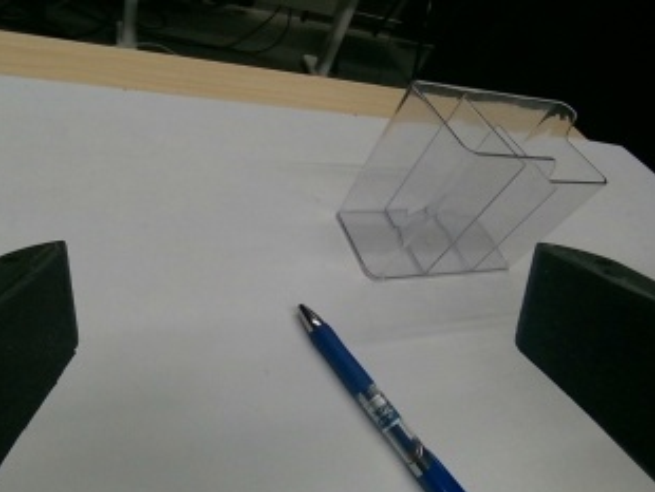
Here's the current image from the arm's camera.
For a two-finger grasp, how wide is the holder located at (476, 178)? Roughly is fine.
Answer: About 14 centimeters.
